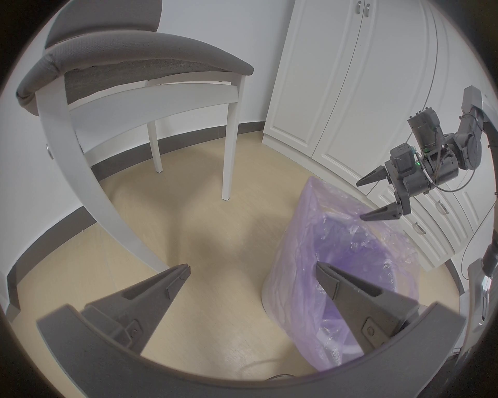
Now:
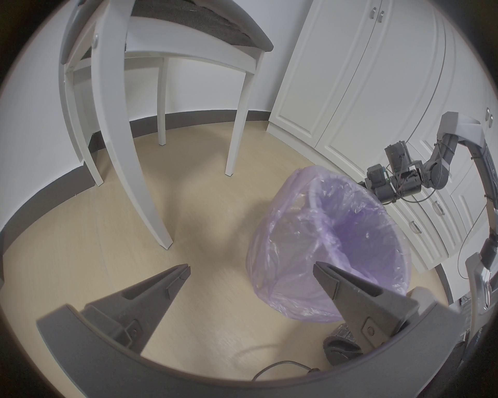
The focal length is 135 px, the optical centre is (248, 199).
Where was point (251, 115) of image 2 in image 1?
[246, 128]
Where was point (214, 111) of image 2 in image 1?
[207, 129]
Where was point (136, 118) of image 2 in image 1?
[132, 147]
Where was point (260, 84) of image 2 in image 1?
[251, 95]
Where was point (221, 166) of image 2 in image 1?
[218, 190]
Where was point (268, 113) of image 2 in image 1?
[262, 123]
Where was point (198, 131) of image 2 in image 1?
[193, 152]
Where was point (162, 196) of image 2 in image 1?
[164, 228]
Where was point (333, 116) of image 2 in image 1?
[328, 123]
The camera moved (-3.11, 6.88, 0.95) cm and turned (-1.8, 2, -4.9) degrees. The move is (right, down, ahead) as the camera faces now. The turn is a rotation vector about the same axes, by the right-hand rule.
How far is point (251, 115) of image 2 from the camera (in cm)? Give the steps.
In image 1: (246, 128)
Lens distortion: too large to triangulate
Estimated depth ≈ 102.4 cm
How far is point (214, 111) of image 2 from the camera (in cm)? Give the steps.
In image 1: (207, 129)
Lens distortion: too large to triangulate
Estimated depth ≈ 77.3 cm
